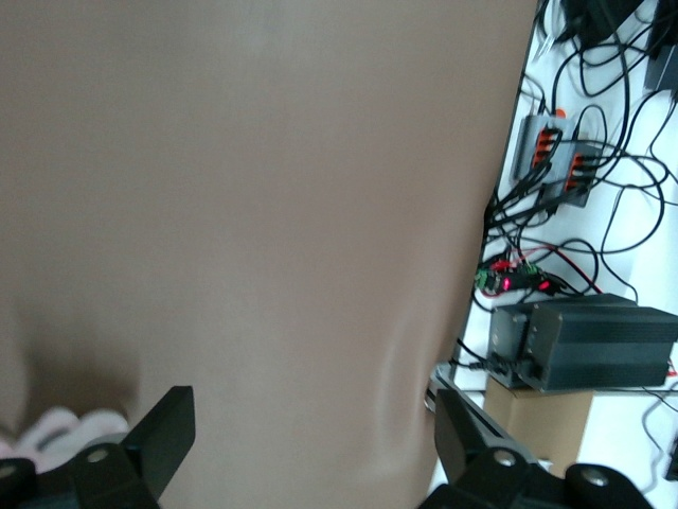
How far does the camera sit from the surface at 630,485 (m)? 0.095m or so.
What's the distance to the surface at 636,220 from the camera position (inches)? Somewhere near 27.3in.
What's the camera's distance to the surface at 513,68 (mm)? 565mm, roughly.
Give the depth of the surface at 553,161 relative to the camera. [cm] Around 58.7cm.
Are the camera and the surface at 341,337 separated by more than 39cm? yes
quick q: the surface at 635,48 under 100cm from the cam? yes
